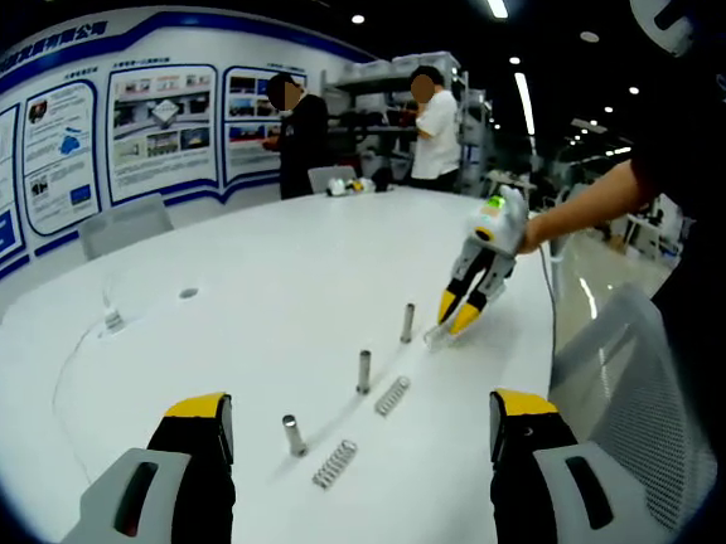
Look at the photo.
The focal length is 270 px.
**Question:** Looking at this photo, would you say the spot at (x=230, y=301) is nearer to the camera than the spot at (x=333, y=207)? Answer yes or no.
**Answer:** yes

**Question:** Guess how far the spot at (x=488, y=457) is from the lens.
**Answer:** 0.195 m

**Question:** Depth estimate for the spot at (x=342, y=199), please.
**Answer:** 1.278 m

**Question:** Measure how far the spot at (x=333, y=207) and the spot at (x=197, y=262) are from each other.
**Answer:** 0.664 m

**Question:** Report the depth value at the spot at (x=537, y=223).
**Answer:** 0.325 m

